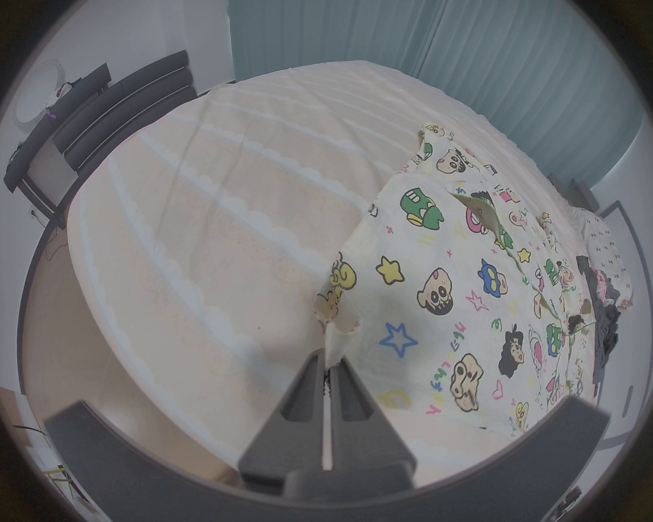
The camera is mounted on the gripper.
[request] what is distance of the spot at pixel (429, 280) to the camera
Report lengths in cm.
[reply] Roughly 13 centimetres.
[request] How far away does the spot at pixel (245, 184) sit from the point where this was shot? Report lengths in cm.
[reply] It's 15 centimetres away.
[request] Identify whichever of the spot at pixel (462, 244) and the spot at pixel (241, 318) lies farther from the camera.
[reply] The spot at pixel (462, 244) is deeper.
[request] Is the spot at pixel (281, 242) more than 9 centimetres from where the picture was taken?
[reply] Yes.
